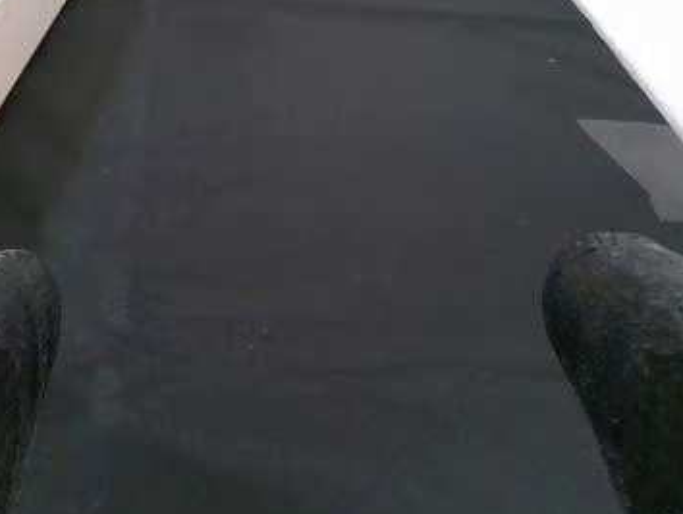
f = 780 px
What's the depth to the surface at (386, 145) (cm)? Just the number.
28.1

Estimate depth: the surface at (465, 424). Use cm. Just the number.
18.9

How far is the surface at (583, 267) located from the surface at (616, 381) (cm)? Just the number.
1.5

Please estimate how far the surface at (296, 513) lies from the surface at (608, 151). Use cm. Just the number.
20.1

